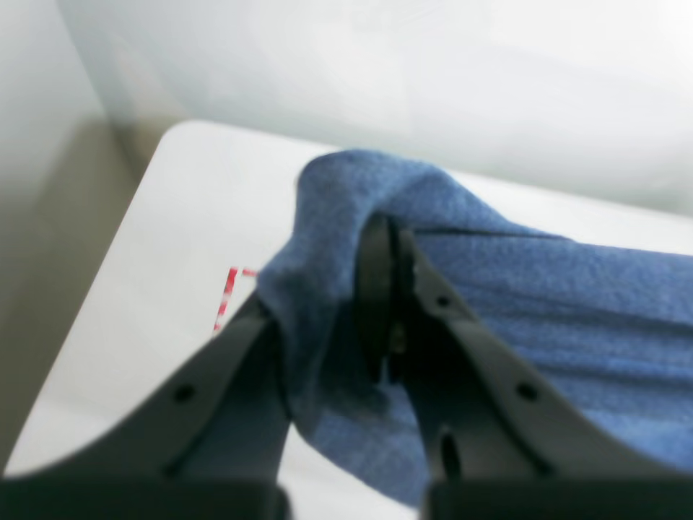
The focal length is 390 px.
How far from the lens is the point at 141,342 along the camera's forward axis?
43.6 centimetres

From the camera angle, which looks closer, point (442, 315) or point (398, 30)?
point (442, 315)

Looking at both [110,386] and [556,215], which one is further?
[556,215]

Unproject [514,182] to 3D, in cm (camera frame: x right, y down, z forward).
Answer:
(27.6, -12.8, 63.6)

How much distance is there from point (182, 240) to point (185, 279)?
5.5cm

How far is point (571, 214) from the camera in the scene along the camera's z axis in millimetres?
591

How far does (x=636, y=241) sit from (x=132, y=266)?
0.703 meters

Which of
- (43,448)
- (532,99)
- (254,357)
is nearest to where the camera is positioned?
(254,357)

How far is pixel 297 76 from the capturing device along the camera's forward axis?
570mm

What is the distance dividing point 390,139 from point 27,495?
0.627 metres

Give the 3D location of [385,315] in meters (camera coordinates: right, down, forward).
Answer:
(0.010, 0.014, 0.098)

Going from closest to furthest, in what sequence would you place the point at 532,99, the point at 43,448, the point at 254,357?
the point at 254,357, the point at 43,448, the point at 532,99

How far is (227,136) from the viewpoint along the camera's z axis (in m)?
0.610

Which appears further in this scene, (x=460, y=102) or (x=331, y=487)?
(x=460, y=102)

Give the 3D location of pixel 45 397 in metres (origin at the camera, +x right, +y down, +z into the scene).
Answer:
(-0.301, 0.138, 0.398)

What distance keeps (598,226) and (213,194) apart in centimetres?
56.9

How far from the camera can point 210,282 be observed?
48.2 cm

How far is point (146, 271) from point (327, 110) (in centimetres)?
34.5

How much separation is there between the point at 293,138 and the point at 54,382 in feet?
1.516

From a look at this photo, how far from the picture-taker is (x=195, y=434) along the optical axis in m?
0.056

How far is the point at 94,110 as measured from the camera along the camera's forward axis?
0.647 meters

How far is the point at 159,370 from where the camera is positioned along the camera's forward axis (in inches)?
16.60

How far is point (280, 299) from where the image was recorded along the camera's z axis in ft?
0.308
